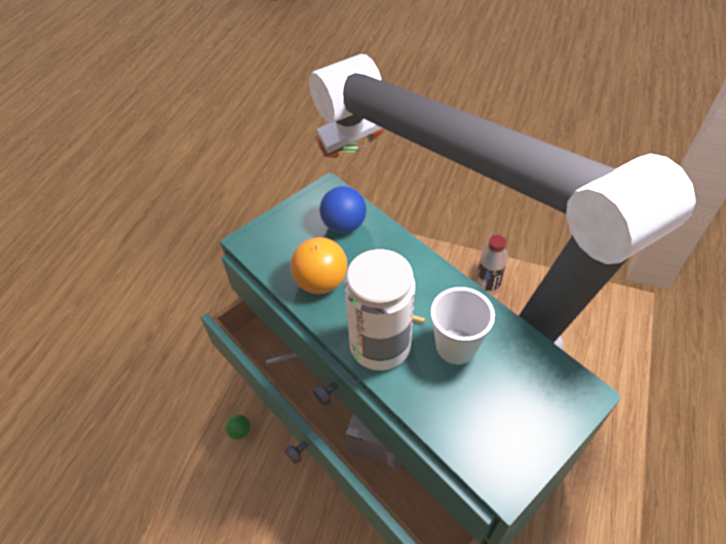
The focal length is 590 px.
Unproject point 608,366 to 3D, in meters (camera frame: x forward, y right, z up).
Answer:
(1.025, 0.428, -0.165)

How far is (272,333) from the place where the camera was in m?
0.966

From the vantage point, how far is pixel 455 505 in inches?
26.24

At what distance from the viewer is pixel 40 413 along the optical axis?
78.02 inches

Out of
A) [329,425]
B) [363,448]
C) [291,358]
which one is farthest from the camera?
[291,358]

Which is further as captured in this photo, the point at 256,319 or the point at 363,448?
the point at 256,319

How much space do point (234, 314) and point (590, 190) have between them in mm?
580

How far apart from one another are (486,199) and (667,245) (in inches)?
29.60

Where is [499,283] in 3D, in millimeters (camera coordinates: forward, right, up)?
(1105, 256, -22)

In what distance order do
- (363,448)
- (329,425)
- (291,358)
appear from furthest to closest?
1. (291,358)
2. (329,425)
3. (363,448)

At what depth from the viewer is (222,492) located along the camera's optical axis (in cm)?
91.7

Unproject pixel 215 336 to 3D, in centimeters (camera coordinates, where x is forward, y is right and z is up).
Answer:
(89.2, -22.1, -9.6)

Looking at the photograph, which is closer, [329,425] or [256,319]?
[329,425]

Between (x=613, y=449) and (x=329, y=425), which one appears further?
(x=613, y=449)

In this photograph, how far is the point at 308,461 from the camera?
37.08 inches

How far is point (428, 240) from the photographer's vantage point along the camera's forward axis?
1.213m

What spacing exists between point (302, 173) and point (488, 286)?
1.690m

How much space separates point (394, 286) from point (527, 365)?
21.9 centimetres

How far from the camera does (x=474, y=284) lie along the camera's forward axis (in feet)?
2.596

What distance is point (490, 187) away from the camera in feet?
8.410

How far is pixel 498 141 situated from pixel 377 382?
0.321m

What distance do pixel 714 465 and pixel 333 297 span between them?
1612 mm

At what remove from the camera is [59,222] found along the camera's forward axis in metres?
2.507
